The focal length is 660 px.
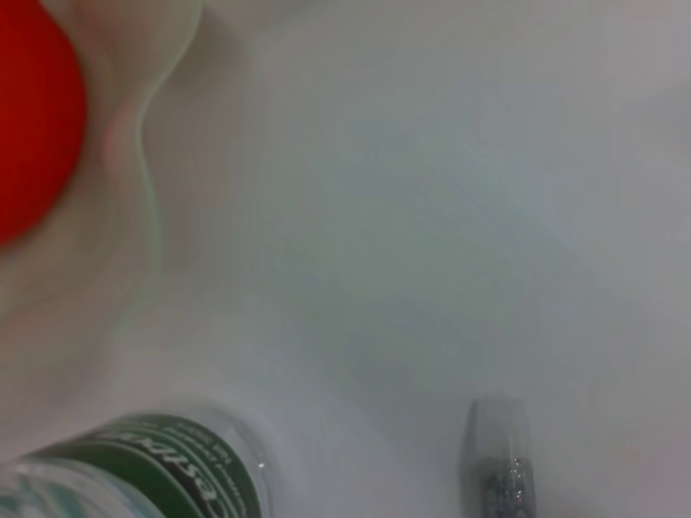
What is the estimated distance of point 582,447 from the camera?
0.192m

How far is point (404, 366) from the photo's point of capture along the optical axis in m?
0.198

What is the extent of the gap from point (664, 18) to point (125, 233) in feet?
0.577

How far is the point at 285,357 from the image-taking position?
7.90 inches

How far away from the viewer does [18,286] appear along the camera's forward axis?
207 millimetres

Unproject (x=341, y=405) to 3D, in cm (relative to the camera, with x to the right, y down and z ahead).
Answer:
(0.1, 4.4, 19.8)

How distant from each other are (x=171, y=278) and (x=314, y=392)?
2.23 inches

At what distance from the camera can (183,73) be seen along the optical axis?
0.209 metres

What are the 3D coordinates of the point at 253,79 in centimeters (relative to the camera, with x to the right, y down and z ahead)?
(-2.7, -5.7, 20.8)

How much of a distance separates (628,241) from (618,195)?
0.045 ft

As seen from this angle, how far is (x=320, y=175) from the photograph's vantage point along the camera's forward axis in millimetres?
204

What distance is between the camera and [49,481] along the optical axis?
4.56 inches

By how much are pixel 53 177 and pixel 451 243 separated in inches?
4.64

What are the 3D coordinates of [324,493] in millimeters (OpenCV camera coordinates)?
(-4, 69, 197)

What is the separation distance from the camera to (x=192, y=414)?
18.7cm

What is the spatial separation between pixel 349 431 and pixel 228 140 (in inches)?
3.82

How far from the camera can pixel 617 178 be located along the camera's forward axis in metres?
0.196

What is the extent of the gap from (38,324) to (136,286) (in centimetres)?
3.3
